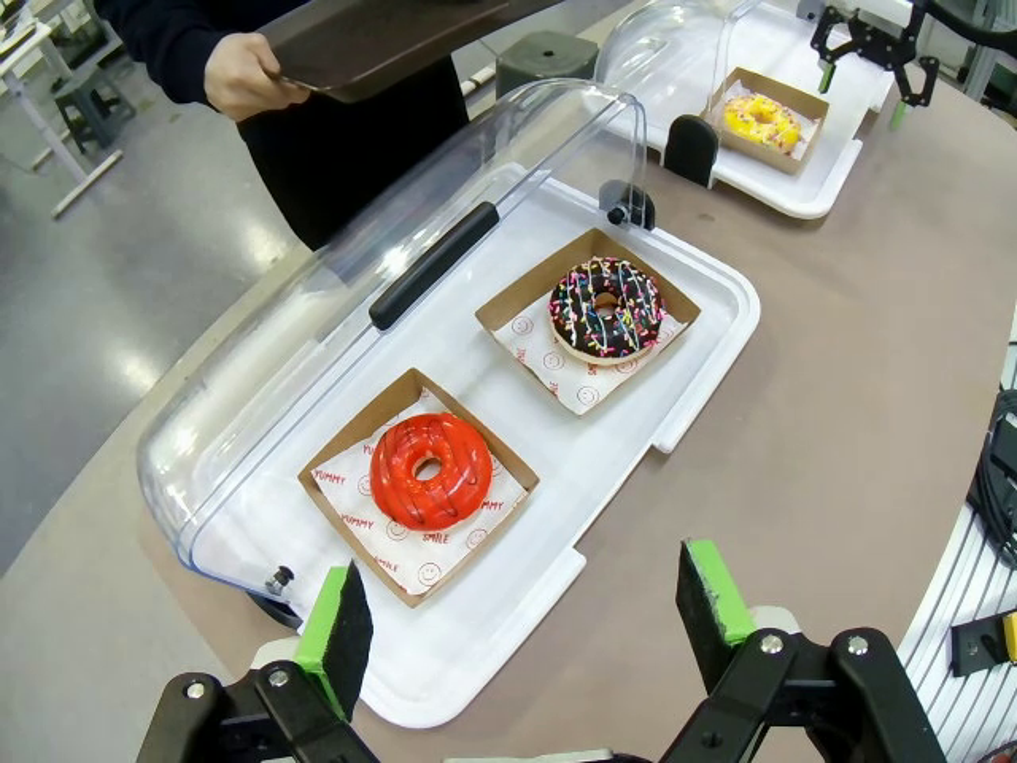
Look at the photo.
Q: Splitting the image down the middle and listing items per half, on which half's list, right or left, does the yellow donut at pixel (754, 118) appear?
(1) right
(2) left
A: (1)
Q: If a waterline drawn on the image rose steadily from its bottom edge, which of the yellow donut at pixel (754, 118) or the red donut at pixel (439, 501) would it reach first?
(1) the red donut
(2) the yellow donut
A: (1)
Q: If a bug swapped left and right in a detector, which object would it wrongly call the left one, the yellow donut at pixel (754, 118) or the red donut at pixel (439, 501)?
(1) the red donut
(2) the yellow donut
A: (2)
Q: With y growing downward, would a filter keeping objects whose y is smaller than the y of the yellow donut at pixel (754, 118) keep the chocolate donut at pixel (609, 282)?
(1) no
(2) yes
A: (1)
Q: Would shifting the chocolate donut at pixel (609, 282) to the right, in the camera's view, reduce its clearance from the red donut at pixel (439, 501)?
(1) no
(2) yes
A: (1)
